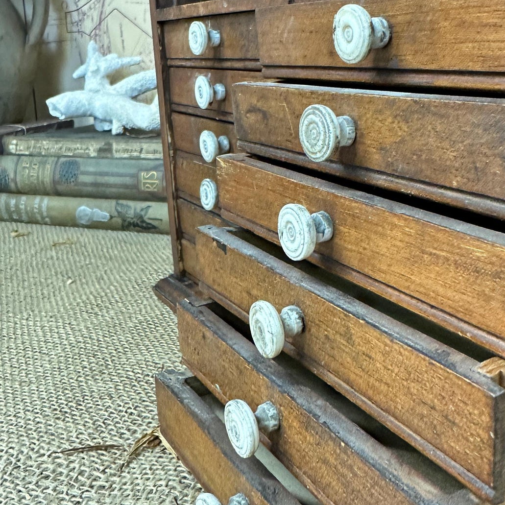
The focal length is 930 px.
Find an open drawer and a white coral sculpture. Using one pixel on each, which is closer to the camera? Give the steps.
Open drawer: at (410, 481), depth ≈ 30.7 cm
White coral sculpture: at (109, 94), depth ≈ 112.1 cm
Compare the depths: 30.7 < 112.1
Answer: open drawer
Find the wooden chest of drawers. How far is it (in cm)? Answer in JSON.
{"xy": [410, 264], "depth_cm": 31.9}
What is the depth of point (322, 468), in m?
0.352
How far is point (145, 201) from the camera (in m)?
0.989
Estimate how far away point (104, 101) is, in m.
1.111
